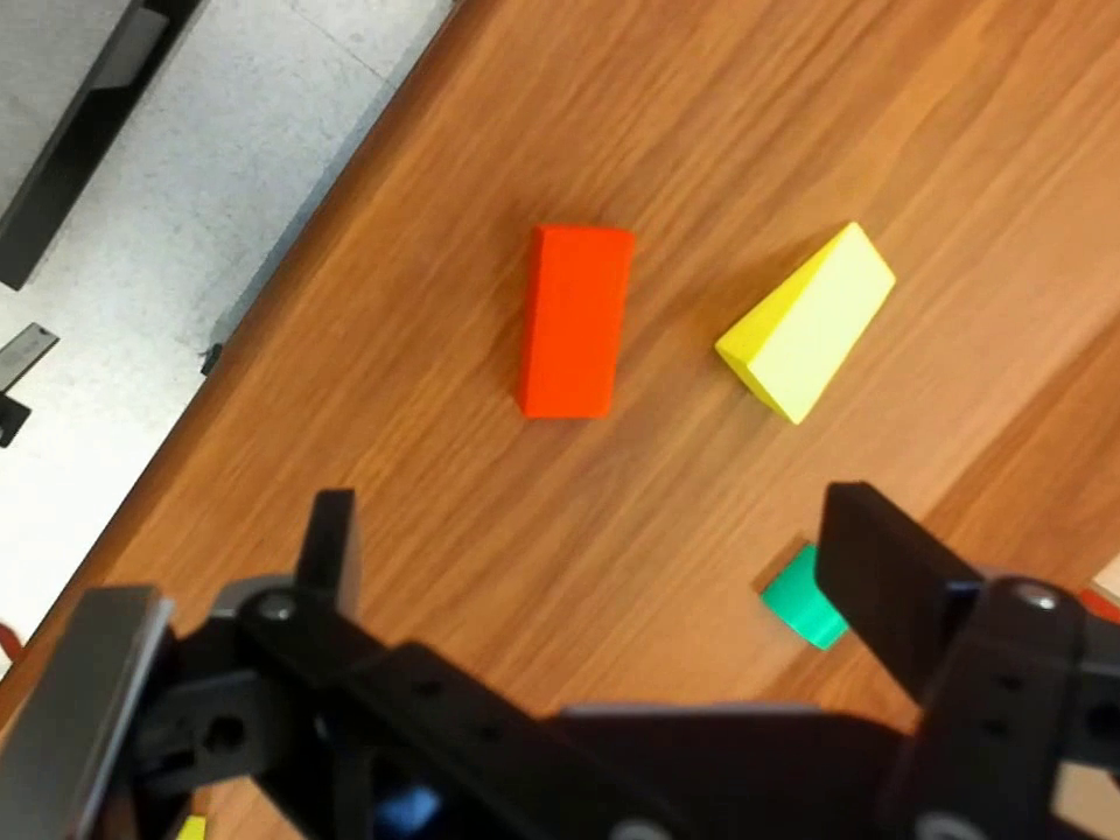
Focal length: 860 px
(1) How long is the orange-red block at (580, 254) in actual size in m? Leave out the unit.
Solution: 0.062
(2) From this photo, how wide is the orange-red block at (580, 254) in m? Leave out the unit.
Solution: 0.030
(3) Looking at this photo, what's the depth of the orange-red block at (580, 254) in m? Leave out the unit.
Solution: 0.265
